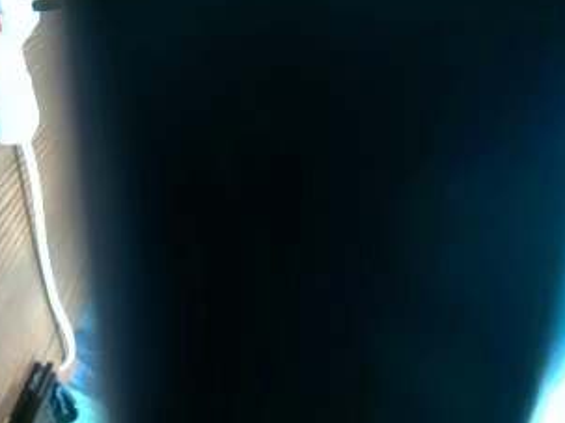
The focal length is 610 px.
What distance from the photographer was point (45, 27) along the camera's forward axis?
0.691 metres

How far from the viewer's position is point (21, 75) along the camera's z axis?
556 mm

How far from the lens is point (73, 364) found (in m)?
0.736

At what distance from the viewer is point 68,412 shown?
0.645 meters

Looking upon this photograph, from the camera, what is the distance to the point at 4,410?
0.550 metres

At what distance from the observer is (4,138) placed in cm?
56.6
